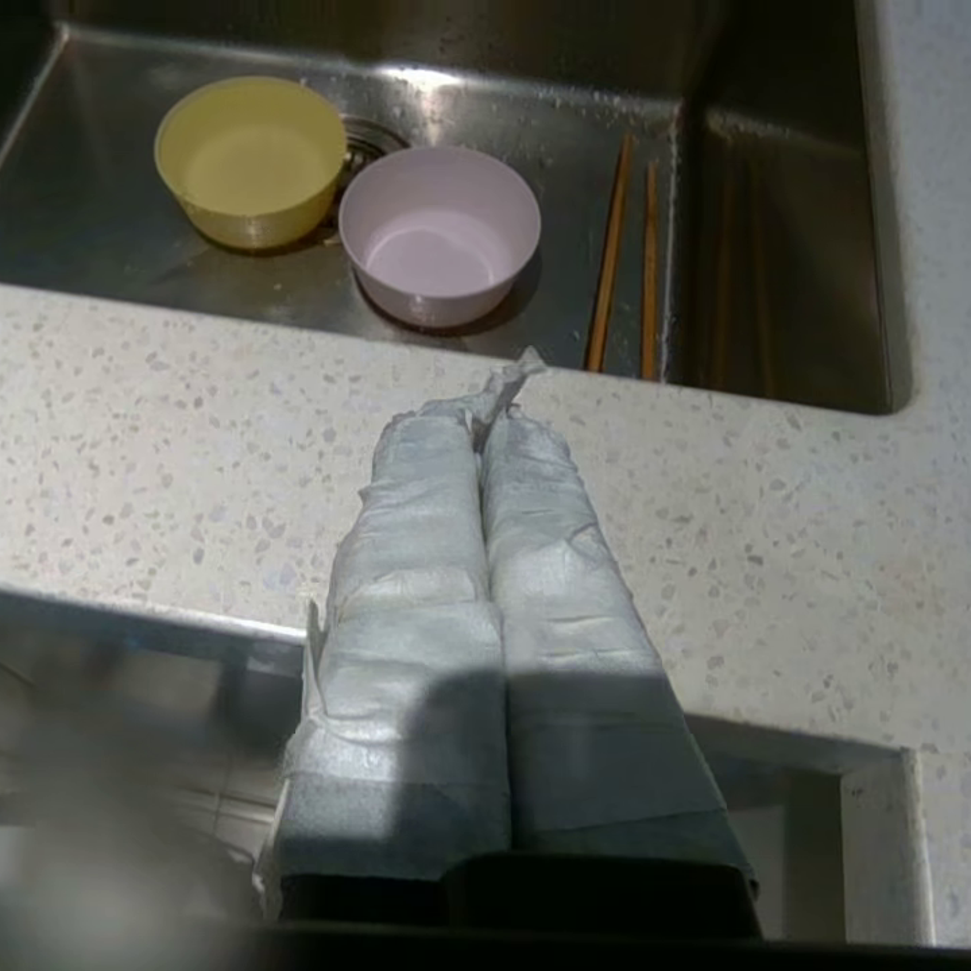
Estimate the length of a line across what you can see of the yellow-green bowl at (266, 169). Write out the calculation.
Real size: about 12.2 cm
Endpoints: (207, 84), (310, 232)
Apparent size = sqrt((310 - 207)^2 + (232 - 84)^2) = 180 px
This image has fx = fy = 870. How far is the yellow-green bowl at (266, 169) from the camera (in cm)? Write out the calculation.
Distance = focal length * real size / apparent size = 870 * 12.2 / 180 = 59.0 cm
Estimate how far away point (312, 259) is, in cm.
56.4
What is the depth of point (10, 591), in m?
0.241
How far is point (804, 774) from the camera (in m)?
0.262
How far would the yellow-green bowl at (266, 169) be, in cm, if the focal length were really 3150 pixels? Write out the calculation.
Distance = focal length * real size / apparent size = 3150 * 12.2 / 180 = 213.5 cm
